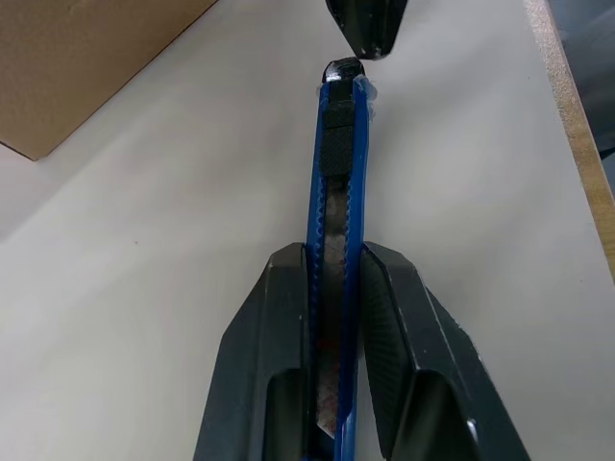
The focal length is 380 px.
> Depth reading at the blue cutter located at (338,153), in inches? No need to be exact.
4 in
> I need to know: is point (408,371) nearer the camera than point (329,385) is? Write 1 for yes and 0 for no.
1
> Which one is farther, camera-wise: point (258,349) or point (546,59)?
Point (546,59)
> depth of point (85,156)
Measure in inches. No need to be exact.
6 in
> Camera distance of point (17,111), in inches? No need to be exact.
5 in
